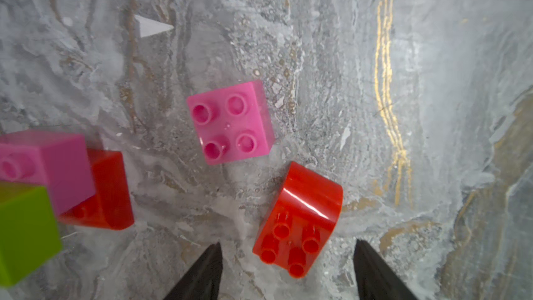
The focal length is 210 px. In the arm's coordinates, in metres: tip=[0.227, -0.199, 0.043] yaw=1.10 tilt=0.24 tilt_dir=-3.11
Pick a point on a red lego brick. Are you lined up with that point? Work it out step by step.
Red lego brick: pixel (301, 220)
Spot straight below the gripper: (290, 238)
Offset right in the image ≈ 0.005 m
Offset up in the image ≈ 0.010 m
Image right, in the arm's axes = (cos(yaw), sin(yaw)) = (cos(1.10), sin(1.10)) = (0.454, 0.891)
Image up, in the arm's axes = (-sin(yaw), cos(yaw)) = (-0.891, 0.454)
Move = offset right × image right + offset up × image up = 0.005 × (0.454, 0.891) + 0.010 × (-0.891, 0.454) = (-0.007, 0.009) m
Goal = tip + move = (0.227, -0.199) + (-0.007, 0.009) = (0.220, -0.190) m
Distance to move = √((-0.007)² + 0.009²) = 0.011 m
Lined up (within 0.02 m)? 0.011 < 0.02, so yes
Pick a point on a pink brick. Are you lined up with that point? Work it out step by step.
Pink brick: pixel (230, 116)
Spot straight below the gripper: (290, 238)
Offset right in the image ≈ -0.027 m
Offset up in the image ≈ 0.056 m
Image right, in the arm's axes = (cos(yaw), sin(yaw)) = (cos(1.10), sin(1.10)) = (0.454, 0.891)
Image up, in the arm's axes = (-sin(yaw), cos(yaw)) = (-0.891, 0.454)
Move = offset right × image right + offset up × image up = -0.027 × (0.454, 0.891) + 0.056 × (-0.891, 0.454) = (-0.062, 0.001) m
Goal = tip + move = (0.227, -0.199) + (-0.062, 0.001) = (0.165, -0.198) m
Distance to move = √((-0.062)² + 0.001²) = 0.062 m
Lined up (within 0.02 m)? 0.062 ≥ 0.02, so no
